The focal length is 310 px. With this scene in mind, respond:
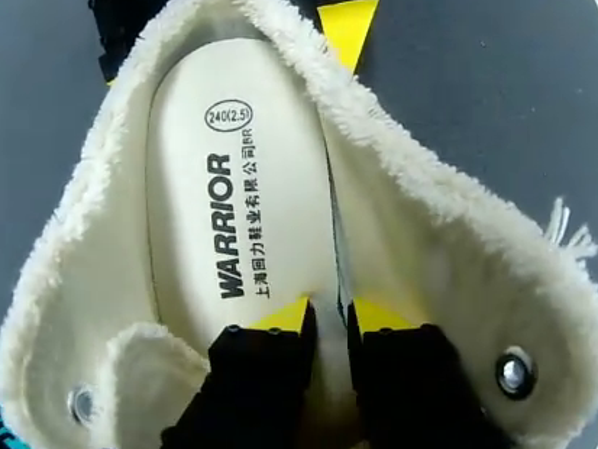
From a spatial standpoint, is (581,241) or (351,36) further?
(581,241)

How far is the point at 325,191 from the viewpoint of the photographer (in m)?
0.100

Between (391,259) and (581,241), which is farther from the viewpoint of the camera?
(581,241)

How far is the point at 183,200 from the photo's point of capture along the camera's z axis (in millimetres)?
99

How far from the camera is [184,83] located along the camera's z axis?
0.097 m

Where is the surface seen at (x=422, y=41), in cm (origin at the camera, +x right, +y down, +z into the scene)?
(5.4, -8.1, 11.0)

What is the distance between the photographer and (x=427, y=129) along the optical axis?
11.4 cm

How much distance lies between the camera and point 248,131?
98 millimetres

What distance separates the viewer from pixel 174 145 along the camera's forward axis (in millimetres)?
97

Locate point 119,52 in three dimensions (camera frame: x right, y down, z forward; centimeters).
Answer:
(-7.9, -6.9, 9.8)

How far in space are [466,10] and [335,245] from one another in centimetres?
12.9

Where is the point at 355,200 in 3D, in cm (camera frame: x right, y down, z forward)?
(1.7, -0.7, 9.2)

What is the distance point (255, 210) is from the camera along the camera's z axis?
101mm

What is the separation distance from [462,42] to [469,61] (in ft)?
0.034

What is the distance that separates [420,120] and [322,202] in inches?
2.23

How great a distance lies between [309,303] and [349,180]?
0.138 feet

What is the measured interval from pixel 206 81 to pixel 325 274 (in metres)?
0.079

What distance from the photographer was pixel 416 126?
0.375ft

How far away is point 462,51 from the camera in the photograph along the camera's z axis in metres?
0.108
